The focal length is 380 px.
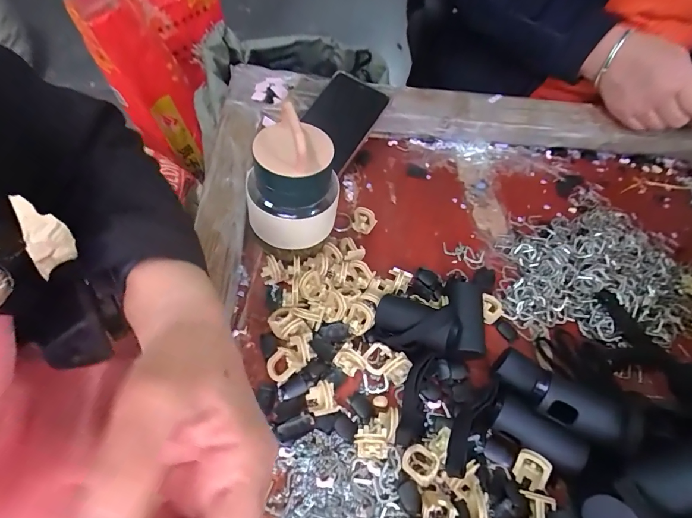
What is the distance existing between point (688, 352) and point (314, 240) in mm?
361

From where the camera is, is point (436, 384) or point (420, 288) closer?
point (436, 384)

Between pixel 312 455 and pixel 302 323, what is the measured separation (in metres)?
0.10

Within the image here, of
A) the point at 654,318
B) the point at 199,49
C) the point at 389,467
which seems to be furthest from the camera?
the point at 199,49

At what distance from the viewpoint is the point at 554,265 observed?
369 mm

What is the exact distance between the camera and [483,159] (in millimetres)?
466

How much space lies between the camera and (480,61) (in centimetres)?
63.2

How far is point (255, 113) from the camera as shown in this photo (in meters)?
0.44

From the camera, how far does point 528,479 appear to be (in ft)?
0.89

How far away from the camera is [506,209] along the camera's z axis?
16.78 inches

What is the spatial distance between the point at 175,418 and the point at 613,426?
0.27 m

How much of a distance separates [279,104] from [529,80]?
0.46 m

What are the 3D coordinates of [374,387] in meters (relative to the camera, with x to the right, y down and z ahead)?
(0.023, 0.102, 0.299)

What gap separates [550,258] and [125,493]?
38.0 centimetres

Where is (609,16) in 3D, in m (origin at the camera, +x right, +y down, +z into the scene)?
(0.311, -0.287, 0.444)

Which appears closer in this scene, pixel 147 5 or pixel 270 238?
pixel 270 238

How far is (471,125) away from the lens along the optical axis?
0.46m

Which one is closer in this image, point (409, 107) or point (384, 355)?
point (384, 355)

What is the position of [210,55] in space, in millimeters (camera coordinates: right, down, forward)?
(-251, -377, 696)

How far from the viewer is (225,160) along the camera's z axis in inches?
15.51

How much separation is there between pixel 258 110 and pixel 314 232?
21.7 centimetres

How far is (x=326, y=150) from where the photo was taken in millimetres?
284

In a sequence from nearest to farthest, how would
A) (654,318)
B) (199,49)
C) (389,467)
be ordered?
(389,467) < (654,318) < (199,49)
